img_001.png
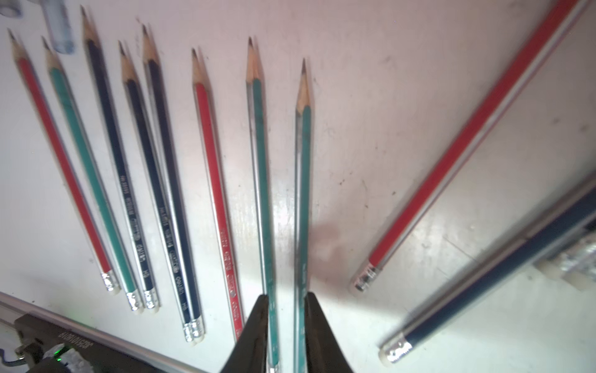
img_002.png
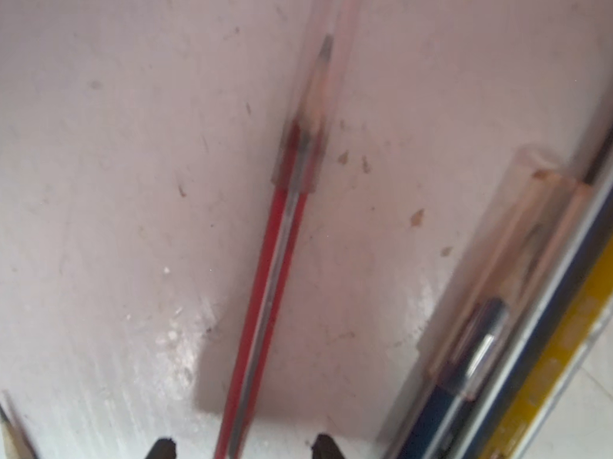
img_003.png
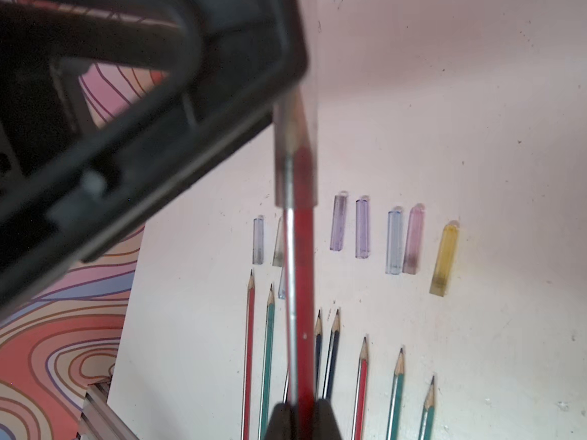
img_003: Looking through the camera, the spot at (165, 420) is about 418 mm away.
